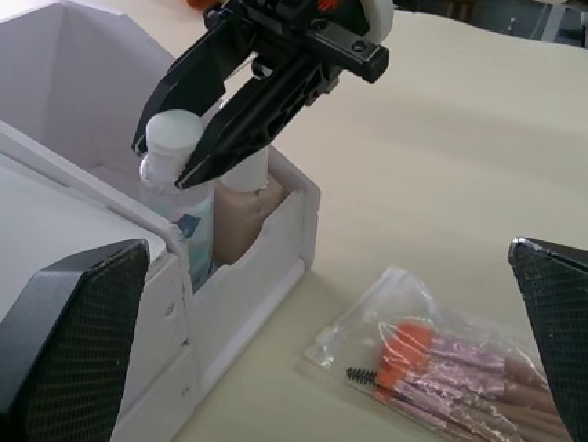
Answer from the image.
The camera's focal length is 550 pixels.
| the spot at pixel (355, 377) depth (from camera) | 28.5 centimeters |
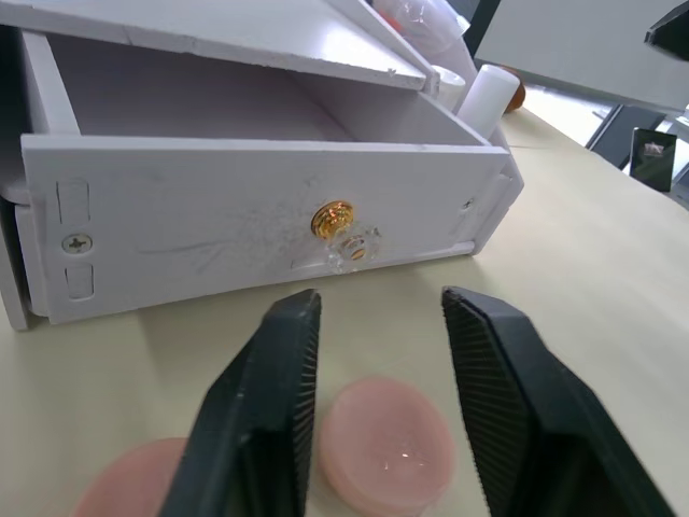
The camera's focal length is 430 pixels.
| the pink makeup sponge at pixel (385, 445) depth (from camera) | 16.9 centimeters |
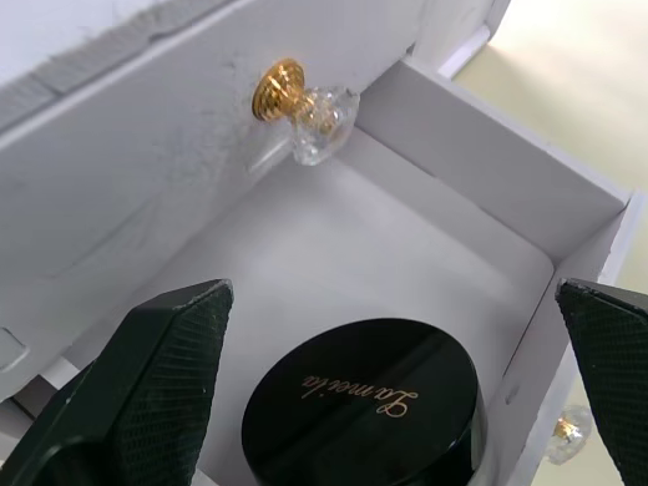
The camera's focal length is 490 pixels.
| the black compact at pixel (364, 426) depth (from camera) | 8.5 centimeters |
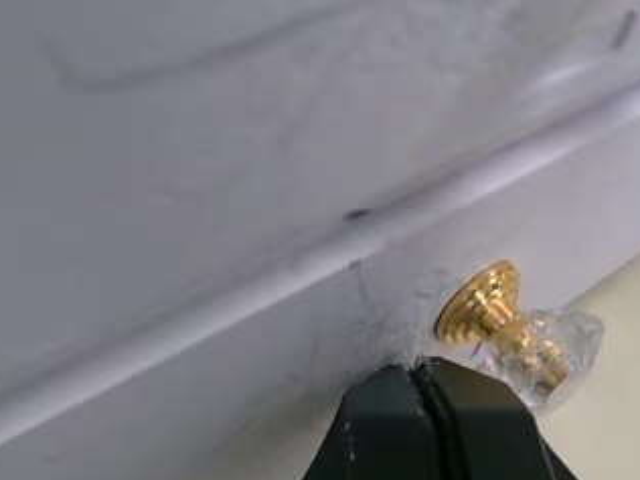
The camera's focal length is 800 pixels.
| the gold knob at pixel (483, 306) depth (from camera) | 9.6 centimeters |
